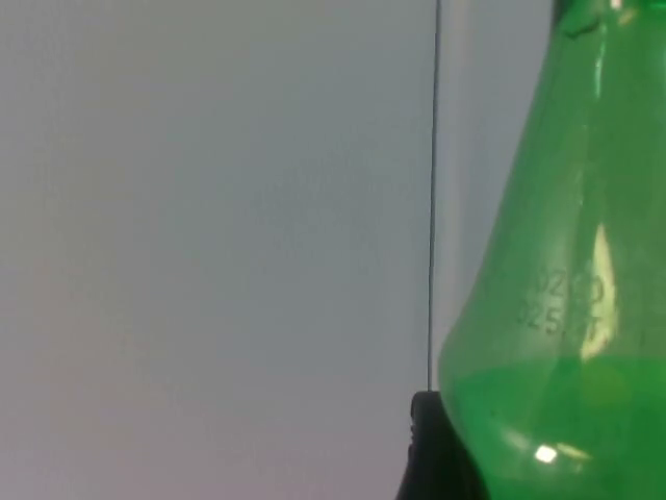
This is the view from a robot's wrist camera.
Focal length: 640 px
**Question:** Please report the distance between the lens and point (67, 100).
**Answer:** 341 millimetres

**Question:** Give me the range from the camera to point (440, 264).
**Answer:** 422 millimetres

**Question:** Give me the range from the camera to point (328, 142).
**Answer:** 390 millimetres

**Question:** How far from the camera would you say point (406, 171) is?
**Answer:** 410 millimetres

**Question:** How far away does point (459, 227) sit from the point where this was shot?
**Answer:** 415 millimetres

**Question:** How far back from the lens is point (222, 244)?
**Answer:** 384 millimetres

